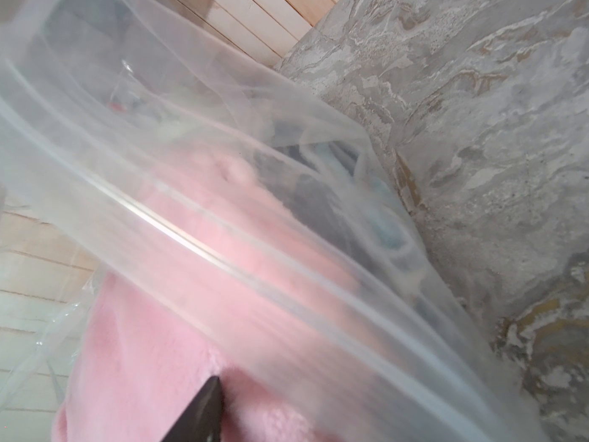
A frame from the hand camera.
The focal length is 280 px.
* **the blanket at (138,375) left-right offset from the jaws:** Left: 6.9 cm
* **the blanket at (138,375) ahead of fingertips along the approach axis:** 1.9 cm
